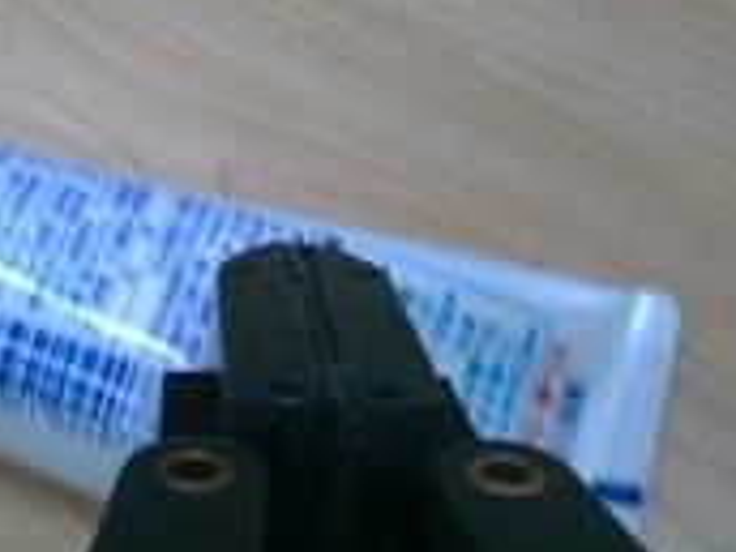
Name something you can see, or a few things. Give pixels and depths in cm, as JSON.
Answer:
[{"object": "tube", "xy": [19, 280], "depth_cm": 12.4}]

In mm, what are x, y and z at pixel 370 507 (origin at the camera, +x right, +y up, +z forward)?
(0, -19, 78)

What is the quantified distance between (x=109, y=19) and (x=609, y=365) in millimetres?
110

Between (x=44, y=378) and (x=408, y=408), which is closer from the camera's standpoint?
(x=408, y=408)

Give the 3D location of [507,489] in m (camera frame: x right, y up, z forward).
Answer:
(0.010, -0.016, 0.071)

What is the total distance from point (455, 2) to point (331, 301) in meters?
0.100

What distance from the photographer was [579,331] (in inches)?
5.37

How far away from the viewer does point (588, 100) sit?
168mm

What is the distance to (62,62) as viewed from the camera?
0.170 meters

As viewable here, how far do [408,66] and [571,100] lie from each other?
0.029m

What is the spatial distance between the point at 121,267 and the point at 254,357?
49 mm

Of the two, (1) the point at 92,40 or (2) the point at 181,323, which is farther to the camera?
(1) the point at 92,40

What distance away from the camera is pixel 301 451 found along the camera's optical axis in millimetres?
78

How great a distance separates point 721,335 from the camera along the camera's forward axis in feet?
0.500

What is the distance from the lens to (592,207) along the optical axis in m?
0.160

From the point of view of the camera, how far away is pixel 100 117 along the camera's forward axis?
0.542 ft

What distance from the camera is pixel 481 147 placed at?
0.539ft

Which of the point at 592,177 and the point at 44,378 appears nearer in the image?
the point at 44,378
